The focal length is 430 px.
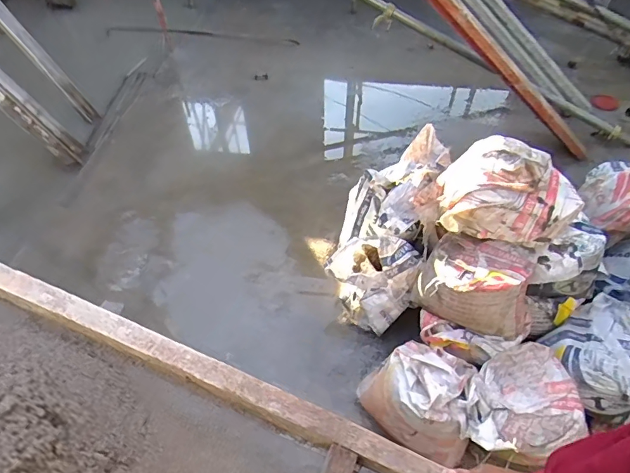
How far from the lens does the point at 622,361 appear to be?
1.345 metres

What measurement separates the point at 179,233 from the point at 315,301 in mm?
718

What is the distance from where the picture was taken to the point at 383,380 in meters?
1.334

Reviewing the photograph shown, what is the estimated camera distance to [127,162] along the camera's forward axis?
2260mm

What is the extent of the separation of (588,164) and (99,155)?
2.580 meters

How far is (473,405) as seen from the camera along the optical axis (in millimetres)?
1218

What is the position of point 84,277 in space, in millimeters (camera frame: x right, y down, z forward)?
(-929, 165, 1752)

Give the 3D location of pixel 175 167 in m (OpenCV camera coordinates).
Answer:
(-0.742, -0.368, 2.304)

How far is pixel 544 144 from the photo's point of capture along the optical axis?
248.3 centimetres

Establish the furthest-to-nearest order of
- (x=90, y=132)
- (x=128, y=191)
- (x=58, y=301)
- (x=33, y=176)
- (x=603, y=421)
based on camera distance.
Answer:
(x=90, y=132), (x=33, y=176), (x=128, y=191), (x=603, y=421), (x=58, y=301)

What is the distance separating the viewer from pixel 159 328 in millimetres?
1637

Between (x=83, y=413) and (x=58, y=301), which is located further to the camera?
(x=58, y=301)

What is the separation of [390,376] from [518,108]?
79.88 inches

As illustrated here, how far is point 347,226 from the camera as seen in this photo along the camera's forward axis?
176.9cm

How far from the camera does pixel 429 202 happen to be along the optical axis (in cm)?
151.1

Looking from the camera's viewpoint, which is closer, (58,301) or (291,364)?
(58,301)

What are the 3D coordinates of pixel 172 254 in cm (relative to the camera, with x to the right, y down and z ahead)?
(-62.9, 8.0, 192.1)

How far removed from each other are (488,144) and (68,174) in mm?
1989

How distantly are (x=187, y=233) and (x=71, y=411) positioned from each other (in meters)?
1.362

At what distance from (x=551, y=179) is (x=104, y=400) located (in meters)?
1.315

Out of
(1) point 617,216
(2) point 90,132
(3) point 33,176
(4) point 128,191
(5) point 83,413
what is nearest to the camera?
(5) point 83,413

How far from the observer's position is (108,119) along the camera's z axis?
256.6 centimetres

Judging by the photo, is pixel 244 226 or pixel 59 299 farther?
pixel 244 226
